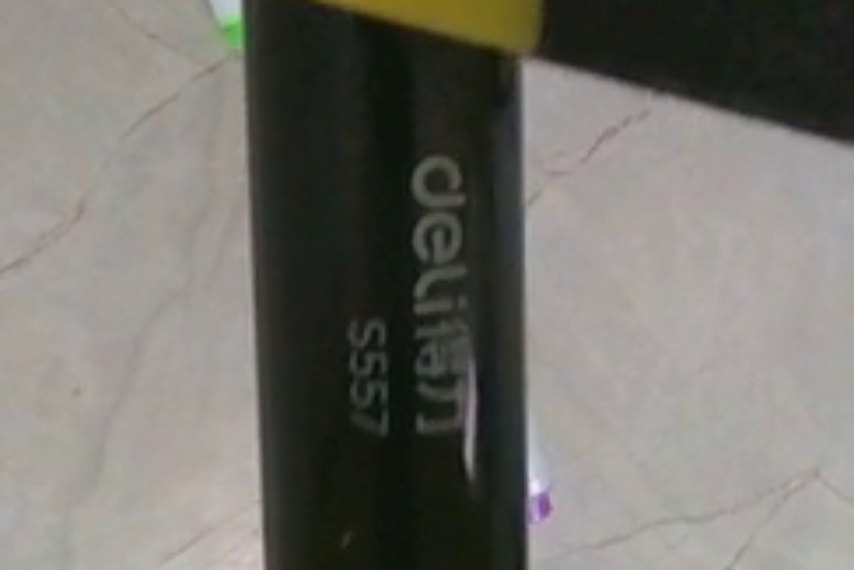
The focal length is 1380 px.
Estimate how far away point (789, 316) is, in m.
0.259
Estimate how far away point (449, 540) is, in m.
0.082
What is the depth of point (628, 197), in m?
0.236
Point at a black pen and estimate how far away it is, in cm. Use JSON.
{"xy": [397, 333], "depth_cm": 8.2}
